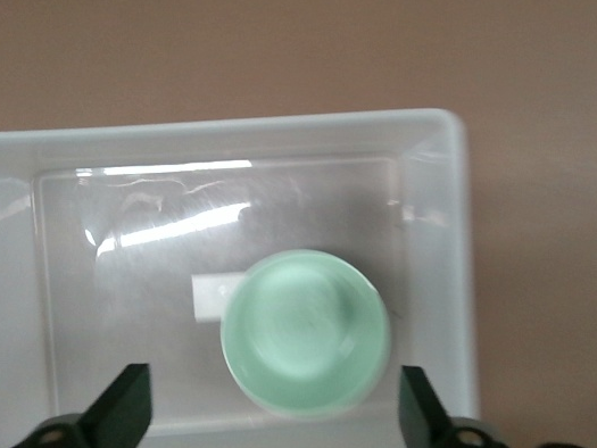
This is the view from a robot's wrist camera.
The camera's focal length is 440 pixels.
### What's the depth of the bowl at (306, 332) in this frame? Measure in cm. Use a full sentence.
Seen from the camera, the bowl at (306, 332) lies at a depth of 36.6 centimetres.

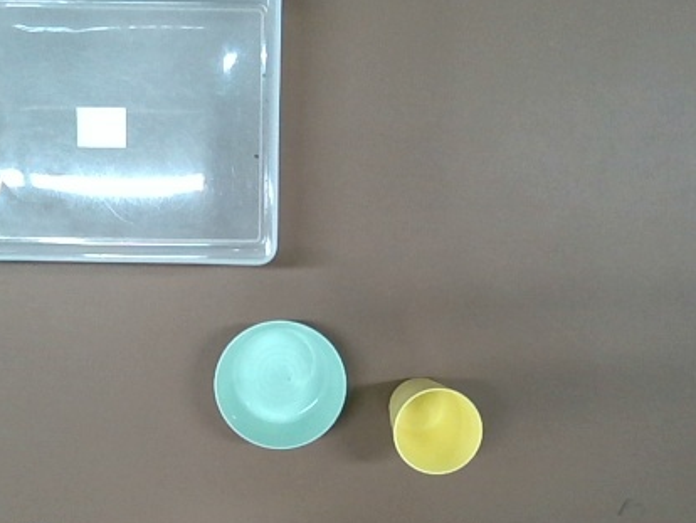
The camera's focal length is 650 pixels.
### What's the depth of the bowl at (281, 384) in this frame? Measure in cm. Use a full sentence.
Seen from the camera, the bowl at (281, 384) lies at a depth of 62.5 centimetres.

